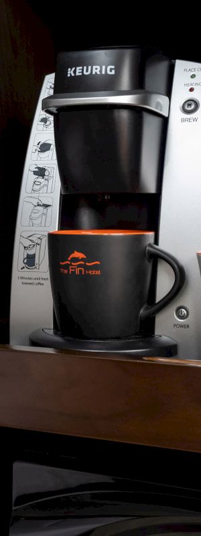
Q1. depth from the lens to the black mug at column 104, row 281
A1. The black mug at column 104, row 281 sits about 82.5 centimetres away.

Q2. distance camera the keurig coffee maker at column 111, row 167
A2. 85.8 centimetres from the camera.

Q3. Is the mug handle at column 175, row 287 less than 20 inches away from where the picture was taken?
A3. No

